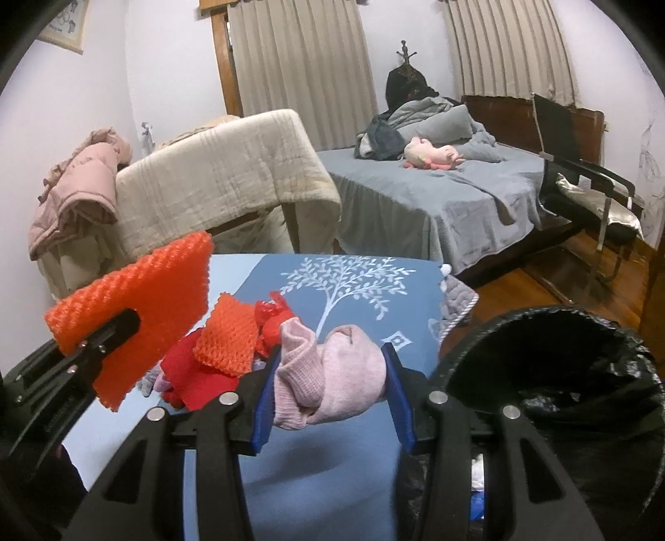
camera distance difference the surface at <470, 107> vs the surface at <412, 466> = 194.9 centimetres
closest between the surface at <318, 105> and the surface at <319, 387> = the surface at <319, 387>
true distance the surface at <503, 264> to the surface at <164, 373> = 132.0 centimetres
sensor-to-surface at <488, 246> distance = 87.1 centimetres
further back: the surface at <164, 373> or the surface at <503, 264> = the surface at <503, 264>
measured distance the surface at <319, 387> to the surface at <318, 105> = 281.4 centimetres
Euclidean distance the surface at <470, 107> to the surface at <488, 246> = 244.3 centimetres
